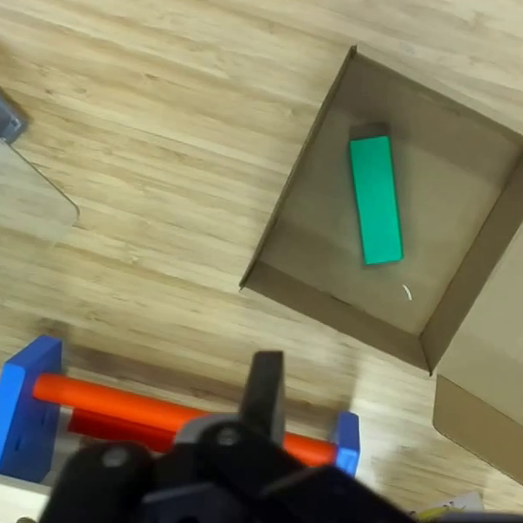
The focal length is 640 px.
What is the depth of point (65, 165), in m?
0.470
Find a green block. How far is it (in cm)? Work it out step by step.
Position in the image: (371, 150)
Endpoints: (368, 138), (384, 262)
Apparent span = √((384 - 368)² + (262 - 138)²) = 125 px
True span ≈ 9.0 cm
Distance from the camera = focal length × true span / apparent span = 640 × 9.0 / 125 = 46.1 cm
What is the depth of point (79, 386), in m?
0.458
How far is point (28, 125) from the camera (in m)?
0.455
